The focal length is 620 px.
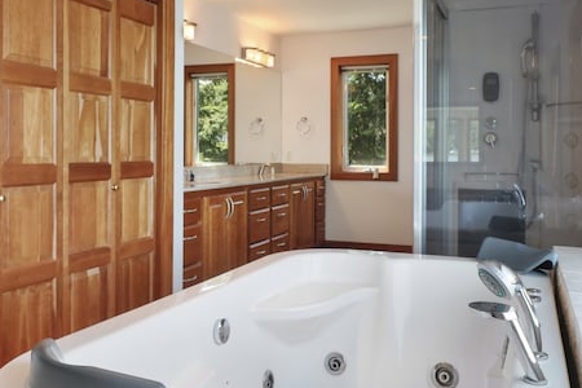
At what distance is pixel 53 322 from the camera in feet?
8.88

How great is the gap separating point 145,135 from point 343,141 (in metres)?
3.26

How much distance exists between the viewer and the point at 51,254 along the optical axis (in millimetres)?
2699

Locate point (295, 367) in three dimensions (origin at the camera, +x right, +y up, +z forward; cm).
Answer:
(2, -62, 218)

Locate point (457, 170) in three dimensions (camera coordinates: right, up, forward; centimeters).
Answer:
(84, 12, 311)

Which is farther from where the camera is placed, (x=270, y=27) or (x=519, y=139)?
(x=270, y=27)

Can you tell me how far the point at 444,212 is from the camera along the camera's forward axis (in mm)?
3138

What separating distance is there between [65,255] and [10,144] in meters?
0.57

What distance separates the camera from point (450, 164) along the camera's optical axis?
3111mm

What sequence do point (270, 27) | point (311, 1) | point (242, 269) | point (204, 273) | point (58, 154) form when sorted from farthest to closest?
point (270, 27) > point (311, 1) > point (204, 273) > point (58, 154) > point (242, 269)

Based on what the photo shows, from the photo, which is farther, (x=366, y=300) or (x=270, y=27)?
(x=270, y=27)

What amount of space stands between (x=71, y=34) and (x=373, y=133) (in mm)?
3880

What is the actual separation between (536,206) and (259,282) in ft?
5.19

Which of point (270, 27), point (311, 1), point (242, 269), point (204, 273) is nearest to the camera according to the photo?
point (242, 269)

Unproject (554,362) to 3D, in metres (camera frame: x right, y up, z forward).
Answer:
(0.54, -0.35, 1.27)

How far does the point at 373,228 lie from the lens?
6.14 meters

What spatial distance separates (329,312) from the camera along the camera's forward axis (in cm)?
227

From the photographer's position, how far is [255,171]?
595 cm

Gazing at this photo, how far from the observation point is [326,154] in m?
6.31

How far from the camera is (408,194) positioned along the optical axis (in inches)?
238

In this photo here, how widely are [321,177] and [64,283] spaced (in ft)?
12.2

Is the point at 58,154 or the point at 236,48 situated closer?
the point at 58,154

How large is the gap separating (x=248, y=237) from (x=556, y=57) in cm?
252
